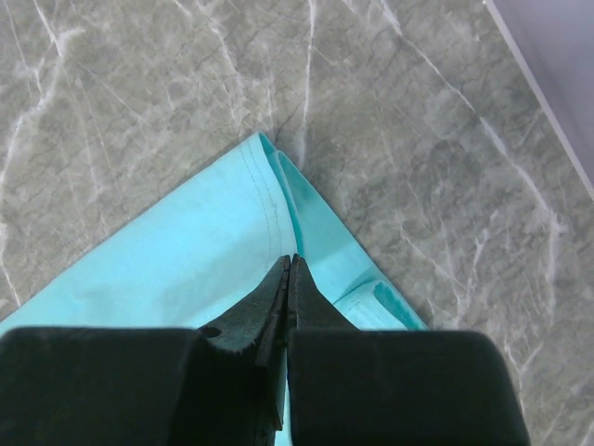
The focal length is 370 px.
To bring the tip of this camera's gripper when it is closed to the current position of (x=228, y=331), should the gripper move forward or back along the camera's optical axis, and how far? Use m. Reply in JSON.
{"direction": "back", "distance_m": 0.074}

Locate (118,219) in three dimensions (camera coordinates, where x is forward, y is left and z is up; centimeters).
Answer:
(25.6, 13.2, 0.1)

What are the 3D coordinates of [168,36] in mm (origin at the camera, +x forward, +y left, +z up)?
(242, 91, 124)

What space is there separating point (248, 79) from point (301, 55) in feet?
0.128

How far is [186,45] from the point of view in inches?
9.56

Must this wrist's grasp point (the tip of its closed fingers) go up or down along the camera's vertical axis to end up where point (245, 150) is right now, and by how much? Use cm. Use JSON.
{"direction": "up", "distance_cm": 6.6}

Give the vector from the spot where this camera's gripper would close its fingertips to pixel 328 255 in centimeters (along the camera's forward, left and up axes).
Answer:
(10.7, -2.2, -0.6)

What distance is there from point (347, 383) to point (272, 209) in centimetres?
21.1

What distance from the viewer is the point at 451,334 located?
0.034 meters

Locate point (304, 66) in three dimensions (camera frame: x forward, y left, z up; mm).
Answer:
(245, 0, 104)

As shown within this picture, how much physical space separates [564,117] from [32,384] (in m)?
0.314

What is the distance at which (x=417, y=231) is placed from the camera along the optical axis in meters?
0.259

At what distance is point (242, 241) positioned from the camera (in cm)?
24.0

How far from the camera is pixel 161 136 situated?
0.819ft

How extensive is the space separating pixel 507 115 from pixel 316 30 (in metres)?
0.143

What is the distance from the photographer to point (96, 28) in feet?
0.790

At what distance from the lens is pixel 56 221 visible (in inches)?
10.07

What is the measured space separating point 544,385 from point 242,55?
327 mm

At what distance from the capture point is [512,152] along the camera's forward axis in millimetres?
253

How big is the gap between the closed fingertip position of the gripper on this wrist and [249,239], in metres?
0.097

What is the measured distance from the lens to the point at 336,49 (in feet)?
0.801

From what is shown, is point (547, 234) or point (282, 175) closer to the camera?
point (282, 175)

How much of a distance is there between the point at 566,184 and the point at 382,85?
14.9cm
